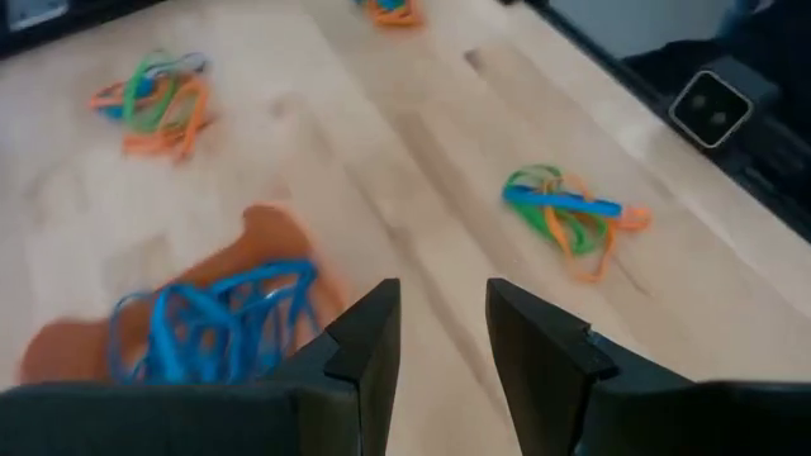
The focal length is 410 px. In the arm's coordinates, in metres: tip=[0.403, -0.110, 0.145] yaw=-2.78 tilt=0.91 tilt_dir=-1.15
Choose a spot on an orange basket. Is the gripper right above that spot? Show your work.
Orange basket: at (66, 352)
Where the gripper would land: (446, 400)
Gap right in the image ≈ -0.202 m
Gap up in the image ≈ 0.018 m
Image right, in the arm's axes = (cos(yaw), sin(yaw)) = (cos(-2.78), sin(-2.78)) = (-0.935, -0.354)
Image up, in the arm's axes = (-sin(yaw), cos(yaw)) = (0.354, -0.935)
Move = gap right * image right + gap up * image up = -0.202 * (-0.935, -0.354) + 0.018 * (0.354, -0.935) = (0.195, 0.055) m
New position = tip + move = (0.403, -0.110) + (0.195, 0.055) = (0.598, -0.055) m
Distance to move = sqrt(0.195^2 + 0.055^2) = 0.203 m
Lined up (within 0.02 m)? 0.203 >= 0.02, so no
